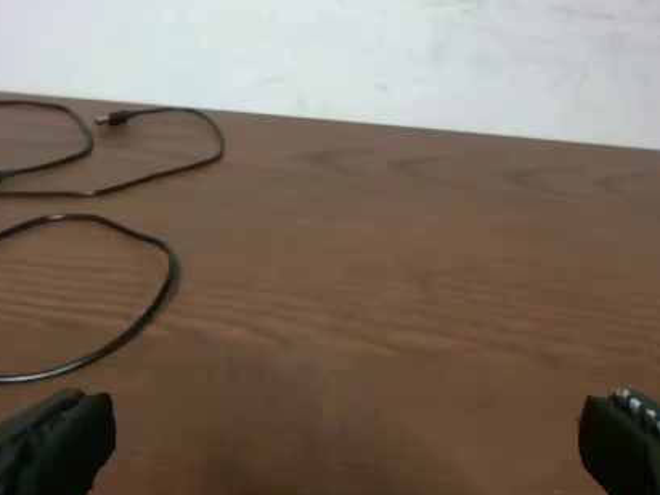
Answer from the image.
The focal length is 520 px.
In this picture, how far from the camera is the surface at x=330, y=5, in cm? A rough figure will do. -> 53
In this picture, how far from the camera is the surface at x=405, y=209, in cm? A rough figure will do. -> 45
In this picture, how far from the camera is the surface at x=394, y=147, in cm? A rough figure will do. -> 55
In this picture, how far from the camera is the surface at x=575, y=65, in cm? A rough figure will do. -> 55
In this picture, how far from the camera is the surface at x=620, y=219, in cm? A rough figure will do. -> 46
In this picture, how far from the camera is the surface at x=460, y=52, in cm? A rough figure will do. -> 55
